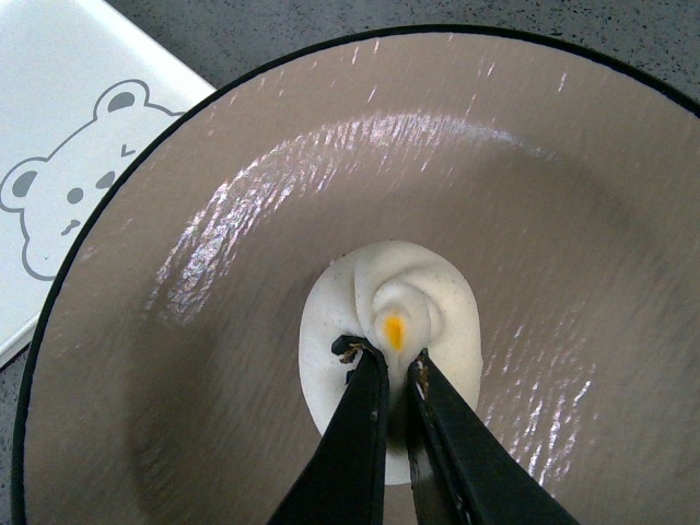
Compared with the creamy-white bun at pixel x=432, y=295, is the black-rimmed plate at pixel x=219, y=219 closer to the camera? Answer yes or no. No.
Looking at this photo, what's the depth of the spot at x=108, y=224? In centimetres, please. 15.3 cm.
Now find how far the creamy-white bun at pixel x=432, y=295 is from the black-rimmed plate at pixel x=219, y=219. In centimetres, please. 9.7 cm.
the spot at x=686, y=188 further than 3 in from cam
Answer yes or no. Yes.
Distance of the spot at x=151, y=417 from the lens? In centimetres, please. 14.1 cm.
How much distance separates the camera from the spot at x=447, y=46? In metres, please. 0.146 m.
